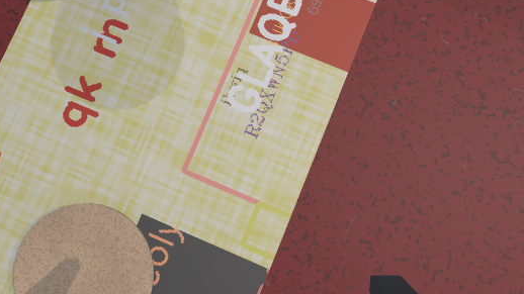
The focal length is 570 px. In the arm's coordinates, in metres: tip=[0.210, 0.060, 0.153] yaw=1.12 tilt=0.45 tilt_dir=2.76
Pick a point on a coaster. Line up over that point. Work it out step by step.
Coaster: at (84, 254)
Where the gripper would land: (188, 229)
Gap right in the image ≈ -0.066 m
Gap up in the image ≈ -0.015 m
Image right, in the arm's axes = (cos(yaw), sin(yaw)) = (cos(1.12), sin(1.12)) = (0.436, 0.900)
Image up, in the arm's axes = (-sin(yaw), cos(yaw)) = (-0.900, 0.436)
Move = gap right × image right + gap up × image up = -0.066 × (0.436, 0.900) + (-0.015) × (-0.900, 0.436) = (-0.015, -0.066) m
New position = tip + move = (0.210, 0.060) + (-0.015, -0.066) = (0.195, -0.006) m
Length of the move = √((-0.015)² + (-0.066)²) = 0.068 m
Lined up to begin with (within 0.02 m)? 0.068 ≥ 0.02, so no
